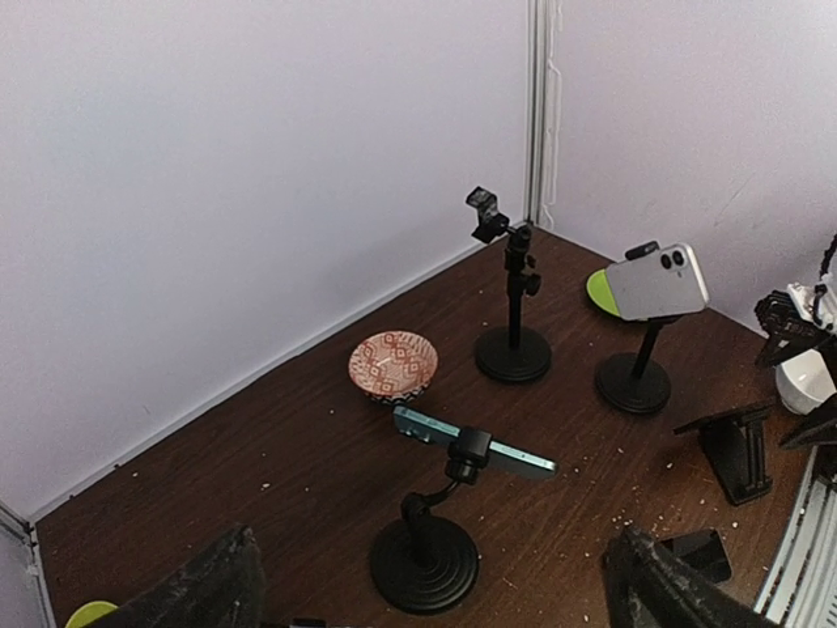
Sweeping right in the camera image, does the gripper travel toward or away from the white phone?
=> toward
To push the white phone off the nearer of the photo's left and right edges, which side of it do I poke, right or left?
=> left
